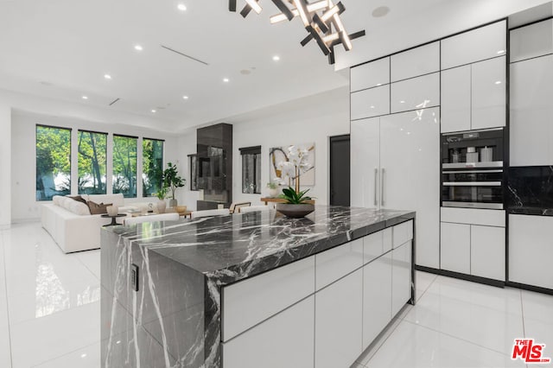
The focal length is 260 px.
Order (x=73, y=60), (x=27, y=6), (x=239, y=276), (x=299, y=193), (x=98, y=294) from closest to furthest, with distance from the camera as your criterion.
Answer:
(x=239, y=276)
(x=299, y=193)
(x=98, y=294)
(x=27, y=6)
(x=73, y=60)

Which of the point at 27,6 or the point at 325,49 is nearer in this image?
the point at 325,49

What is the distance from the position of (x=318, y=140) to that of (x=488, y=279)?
12.9 ft

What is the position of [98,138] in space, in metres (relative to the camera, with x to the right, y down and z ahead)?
(-5.99, -1.52, 8.77)

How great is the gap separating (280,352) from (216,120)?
7.31 meters

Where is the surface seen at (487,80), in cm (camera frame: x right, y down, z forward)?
(243, -119, 301)

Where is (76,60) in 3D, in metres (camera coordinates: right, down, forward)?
(-3.75, -2.31, 4.91)

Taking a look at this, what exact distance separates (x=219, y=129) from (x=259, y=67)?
10.4 feet

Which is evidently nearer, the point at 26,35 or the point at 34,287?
the point at 34,287

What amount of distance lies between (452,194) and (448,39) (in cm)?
195

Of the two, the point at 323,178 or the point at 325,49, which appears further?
the point at 323,178

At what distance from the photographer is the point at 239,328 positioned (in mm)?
873

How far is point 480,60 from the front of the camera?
305 cm

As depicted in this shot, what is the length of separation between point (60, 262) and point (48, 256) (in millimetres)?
533

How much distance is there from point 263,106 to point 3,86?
20.4 ft

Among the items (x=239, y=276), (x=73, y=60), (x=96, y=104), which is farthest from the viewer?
(x=96, y=104)

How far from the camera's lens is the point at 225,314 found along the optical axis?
2.72 ft

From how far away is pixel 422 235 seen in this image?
3502 millimetres

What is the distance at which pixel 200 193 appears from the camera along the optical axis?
350 inches

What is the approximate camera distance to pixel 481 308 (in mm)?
2473

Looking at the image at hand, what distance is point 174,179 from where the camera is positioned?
32.2ft

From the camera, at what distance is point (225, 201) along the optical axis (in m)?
7.89

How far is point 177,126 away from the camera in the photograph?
9406mm
